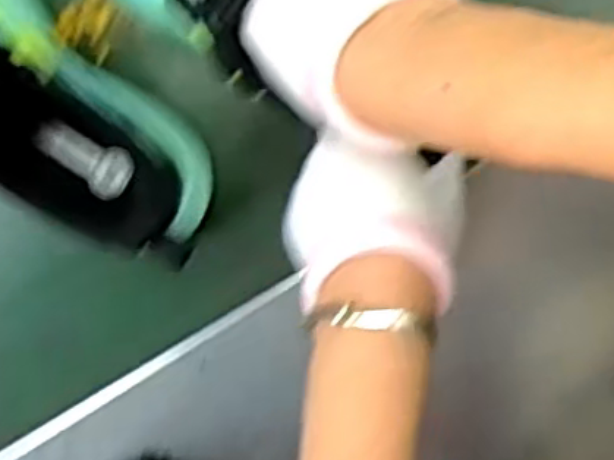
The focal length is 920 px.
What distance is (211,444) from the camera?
20.70 inches

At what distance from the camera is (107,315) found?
57.6 centimetres

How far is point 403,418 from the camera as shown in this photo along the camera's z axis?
358mm

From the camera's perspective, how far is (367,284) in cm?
37.4

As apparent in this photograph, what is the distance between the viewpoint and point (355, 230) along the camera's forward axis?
380 mm

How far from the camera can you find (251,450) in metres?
0.53

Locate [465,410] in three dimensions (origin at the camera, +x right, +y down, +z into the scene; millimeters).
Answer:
(115, 129, 651)

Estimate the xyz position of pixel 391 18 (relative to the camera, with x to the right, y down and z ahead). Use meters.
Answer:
(0.032, -0.077, 0.329)

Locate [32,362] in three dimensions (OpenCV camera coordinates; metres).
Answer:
(-0.162, 0.079, 0.574)

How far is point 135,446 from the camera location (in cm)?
53.5

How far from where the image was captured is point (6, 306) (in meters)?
0.56

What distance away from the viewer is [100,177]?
493mm
